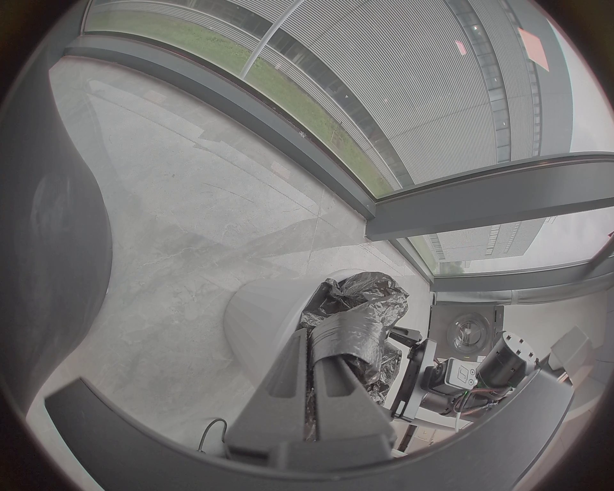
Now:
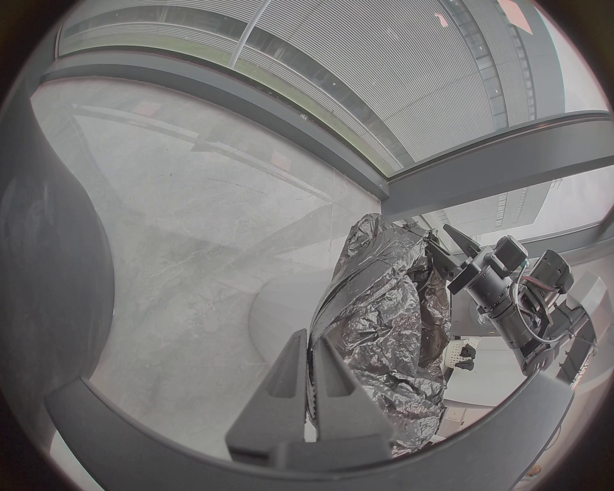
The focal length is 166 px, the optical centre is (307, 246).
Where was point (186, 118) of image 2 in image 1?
[194, 122]
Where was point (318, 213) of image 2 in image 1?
[302, 226]
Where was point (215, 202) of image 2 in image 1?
[209, 205]
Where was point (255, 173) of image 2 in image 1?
[249, 183]
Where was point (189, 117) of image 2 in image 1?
[196, 122]
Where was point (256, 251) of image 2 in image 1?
[240, 254]
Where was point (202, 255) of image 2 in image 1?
[192, 252]
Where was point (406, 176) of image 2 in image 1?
[396, 199]
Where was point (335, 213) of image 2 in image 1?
[319, 227]
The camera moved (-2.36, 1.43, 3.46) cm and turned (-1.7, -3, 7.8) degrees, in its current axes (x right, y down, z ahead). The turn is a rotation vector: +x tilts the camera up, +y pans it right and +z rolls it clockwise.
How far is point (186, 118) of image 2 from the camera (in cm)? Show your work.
Same point in image 1: (194, 122)
Lens distortion: too large to triangulate
Depth by eye: about 21.8 cm
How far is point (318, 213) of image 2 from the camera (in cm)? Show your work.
Same point in image 1: (302, 226)
Lens distortion: small
Without the rotation = (302, 226) rotated by (1.7, 3, -7.8) degrees = (308, 221)
Disparity in x = 308 - 318 = -10 px
Pixels from centre = 308 - 307 = 1 px
Depth = (focal length * move right - pixels from centre * move ahead) / disparity = (166 * (-2.36) - 1 * 3.46) / (-10) = (-391.76 - 3.46) / (-10) = -395.22 / (-10) = 39.5 cm
